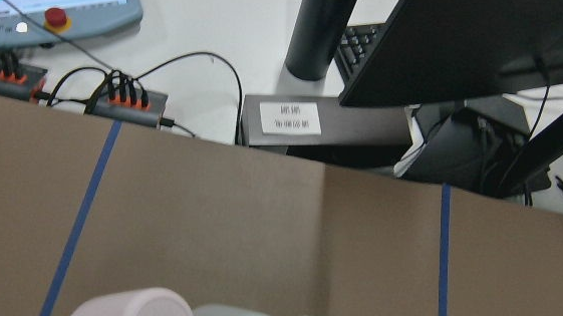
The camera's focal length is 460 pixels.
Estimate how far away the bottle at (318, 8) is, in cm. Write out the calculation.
Actual size ≈ 6.0 cm
Edges: (301, 3), (348, 17)
Size in the image = sqrt((348 - 301)^2 + (17 - 3)^2) = 49 px
Distance from the camera = focal length * actual size / size in the image = 460 * 6.0 / 49 = 56.3 cm
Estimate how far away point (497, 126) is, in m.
0.598
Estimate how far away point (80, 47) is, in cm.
60.8
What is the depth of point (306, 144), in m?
0.515
